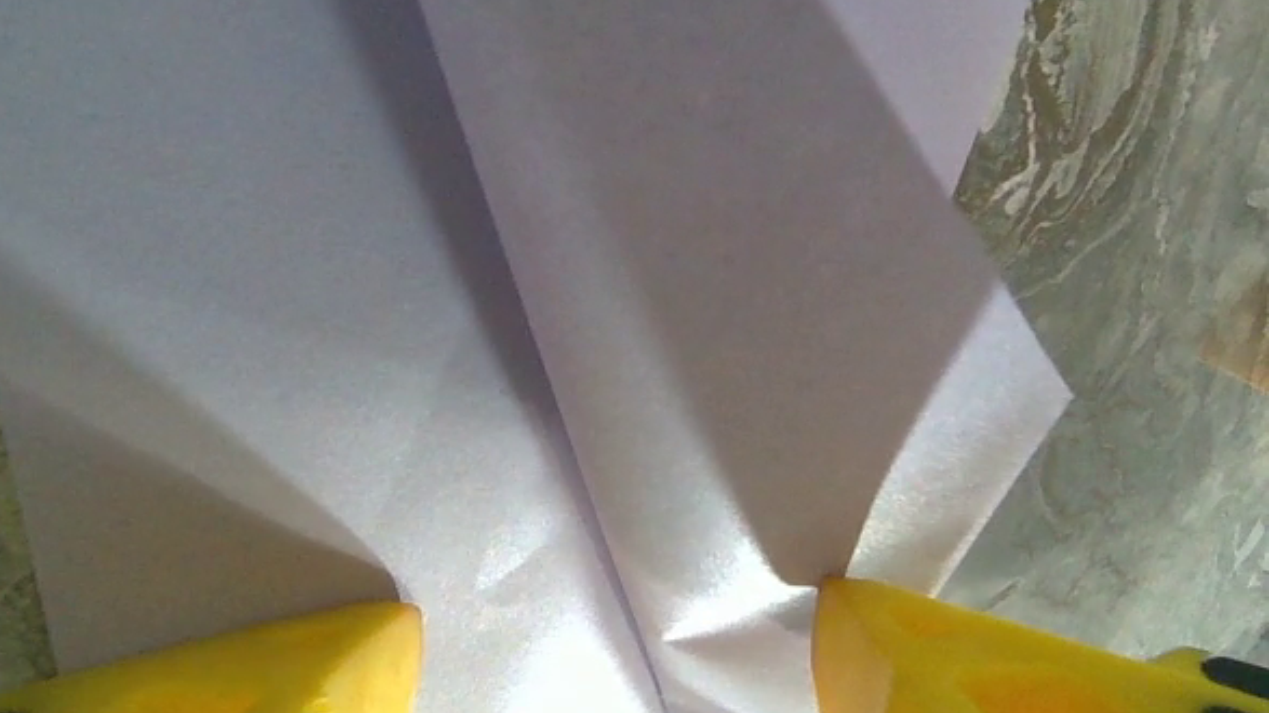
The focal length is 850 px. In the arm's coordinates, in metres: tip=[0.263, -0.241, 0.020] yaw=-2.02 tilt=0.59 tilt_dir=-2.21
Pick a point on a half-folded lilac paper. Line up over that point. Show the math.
Half-folded lilac paper: pixel (535, 223)
Spot straight below the gripper: (551, 567)
Error right in the image ≈ -0.001 m
Error up in the image ≈ 0.046 m
Image right, in the arm's axes = (cos(yaw), sin(yaw)) = (cos(-2.02), sin(-2.02)) = (-0.434, -0.901)
Image up, in the arm's axes = (-sin(yaw), cos(yaw)) = (0.901, -0.434)
Move = error right × image right + error up × image up = -0.001 × (-0.434, -0.901) + 0.046 × (0.901, -0.434) = (0.042, -0.019) m
Goal = tip + move = (0.263, -0.241) + (0.042, -0.019) = (0.305, -0.260) m
Length of the move = √(0.042² + (-0.019)²) = 0.046 m
Lined up before the move (within 0.02 m)? 0.046 ≥ 0.02, so no
